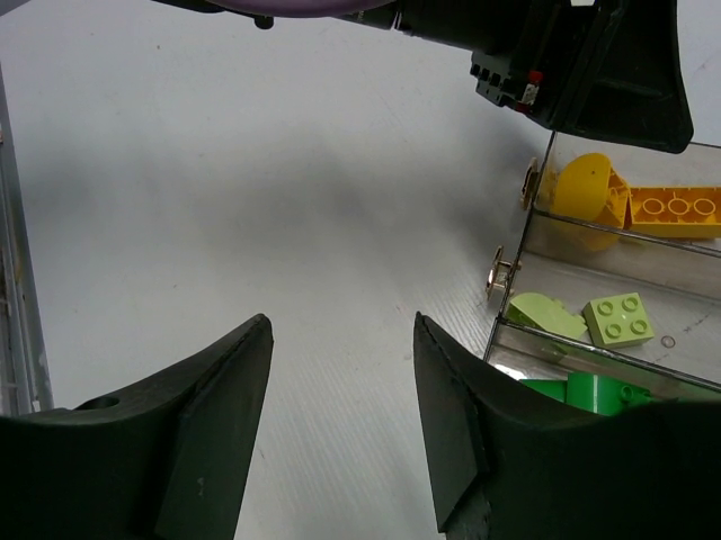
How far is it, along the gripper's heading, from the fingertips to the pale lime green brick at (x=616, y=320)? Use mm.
82mm

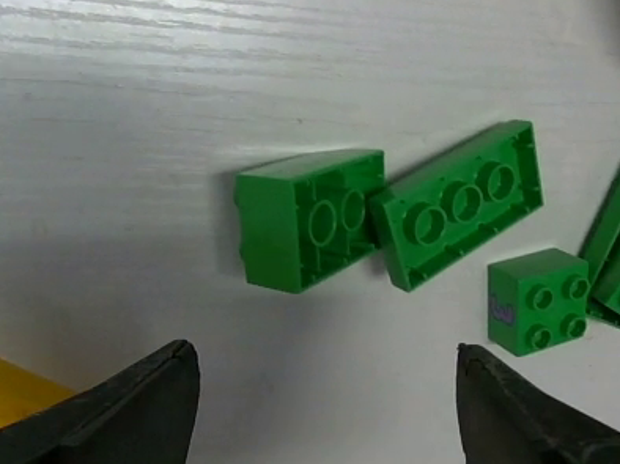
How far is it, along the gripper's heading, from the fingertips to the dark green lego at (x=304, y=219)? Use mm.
37mm

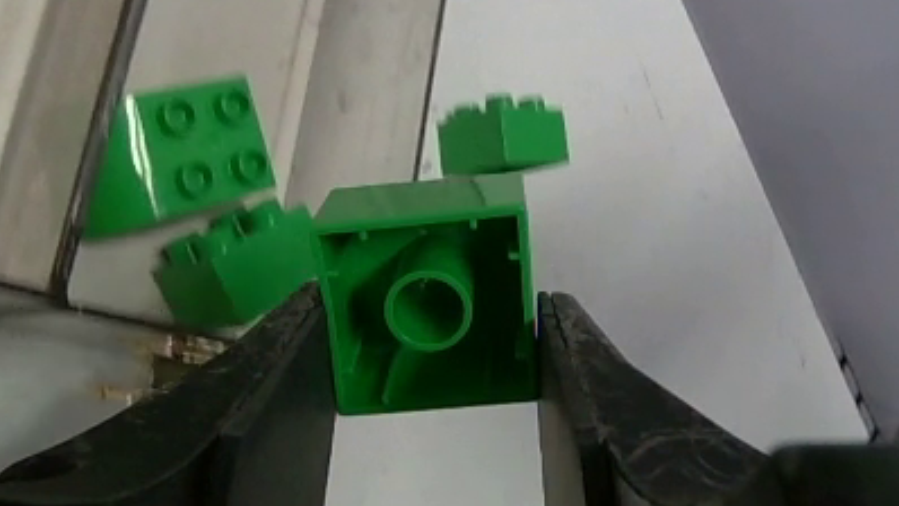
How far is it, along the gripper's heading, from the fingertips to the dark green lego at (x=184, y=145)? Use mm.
72mm

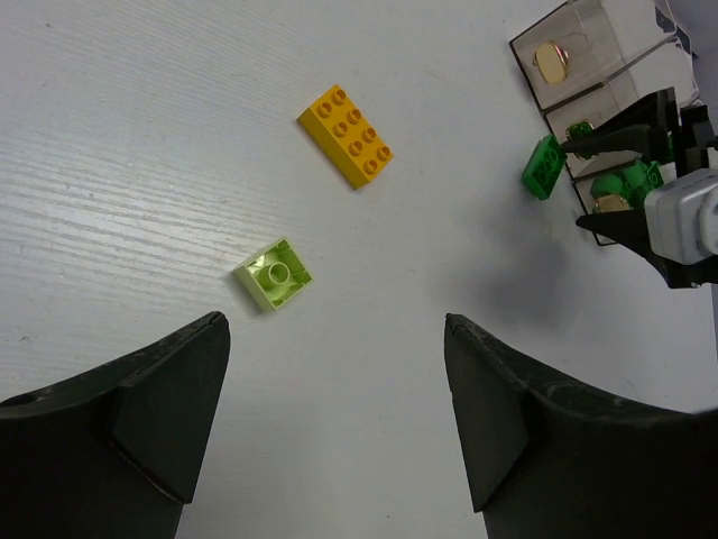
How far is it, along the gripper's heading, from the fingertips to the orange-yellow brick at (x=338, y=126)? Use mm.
175mm

